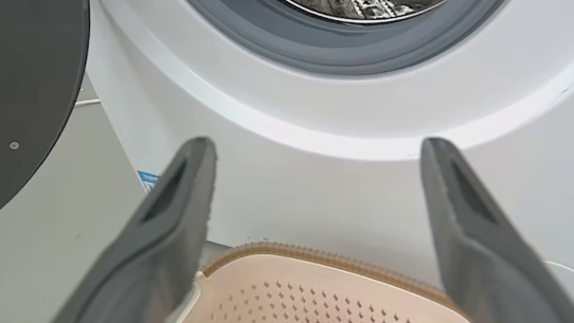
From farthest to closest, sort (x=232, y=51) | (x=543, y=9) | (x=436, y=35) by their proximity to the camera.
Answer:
1. (x=232, y=51)
2. (x=436, y=35)
3. (x=543, y=9)

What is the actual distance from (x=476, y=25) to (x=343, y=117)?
0.15 metres

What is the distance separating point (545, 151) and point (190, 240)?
37.8 cm

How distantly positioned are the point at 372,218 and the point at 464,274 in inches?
18.28

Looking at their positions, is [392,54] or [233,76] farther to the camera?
[233,76]

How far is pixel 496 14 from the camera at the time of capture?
369mm

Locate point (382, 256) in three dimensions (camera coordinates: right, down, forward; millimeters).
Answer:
(105, 104, 582)

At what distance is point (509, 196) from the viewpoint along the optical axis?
445 mm

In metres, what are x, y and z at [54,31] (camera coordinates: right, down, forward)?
(-0.205, -0.115, 0.462)

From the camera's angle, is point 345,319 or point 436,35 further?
point 345,319

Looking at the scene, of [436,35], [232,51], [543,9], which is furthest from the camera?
[232,51]

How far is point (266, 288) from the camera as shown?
1.884 ft

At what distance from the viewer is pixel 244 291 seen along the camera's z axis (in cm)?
57.0

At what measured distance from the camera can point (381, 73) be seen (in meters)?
0.45

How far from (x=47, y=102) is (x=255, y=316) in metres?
0.31

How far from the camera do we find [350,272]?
51.6cm

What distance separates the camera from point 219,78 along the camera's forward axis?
536 millimetres

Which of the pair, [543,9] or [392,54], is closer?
[543,9]

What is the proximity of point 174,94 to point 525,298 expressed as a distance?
51.3 centimetres

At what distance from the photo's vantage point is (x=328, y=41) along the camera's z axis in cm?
46.3

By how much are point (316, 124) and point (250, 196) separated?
0.484 ft

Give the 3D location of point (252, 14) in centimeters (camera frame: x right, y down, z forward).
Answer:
(-3.3, -13.9, 48.8)

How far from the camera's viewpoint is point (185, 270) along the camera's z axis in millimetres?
93
